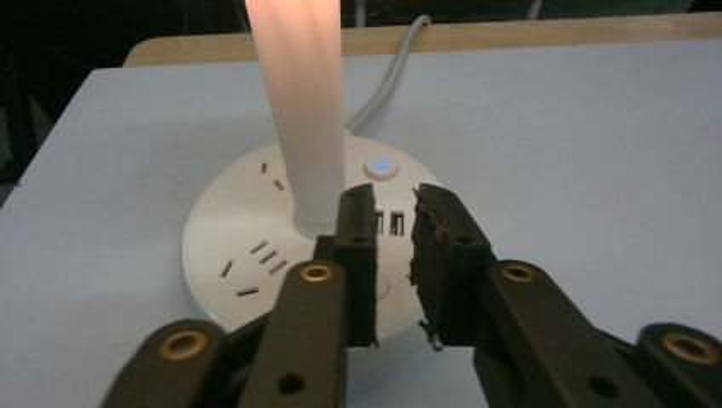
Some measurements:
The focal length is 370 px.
(1) For this image, is the spot at (603, 320) less than 0.37 meters away from the camera? Answer in JSON.
Solution: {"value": true}
(2) Which is the more faraway one, the button near (380, 167) or the lit stem near (305, 109)? Answer in JSON.
Solution: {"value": "button"}
(3) From this vantage point, how far off is the spot at (278, 284)? Report lengths in meters. A rough figure will do. Answer in JSON.
Solution: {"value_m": 0.14}
(4) Depth reading at the spot at (634, 43)? Report lengths in meters. A rough figure will do. Answer in JSON.
Solution: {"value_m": 0.32}
